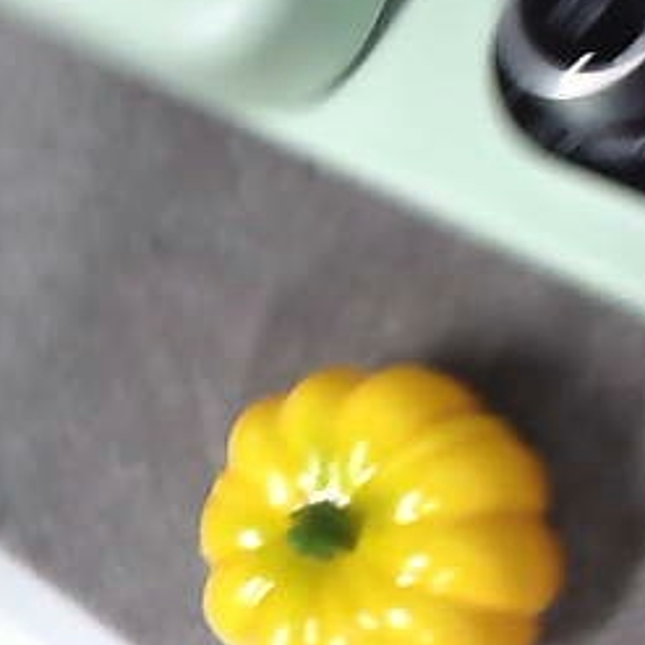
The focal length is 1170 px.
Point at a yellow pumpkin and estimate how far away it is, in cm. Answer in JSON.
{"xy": [377, 539], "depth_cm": 24.1}
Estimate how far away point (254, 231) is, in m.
0.324
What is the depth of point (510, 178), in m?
0.228
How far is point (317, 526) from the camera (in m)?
0.244
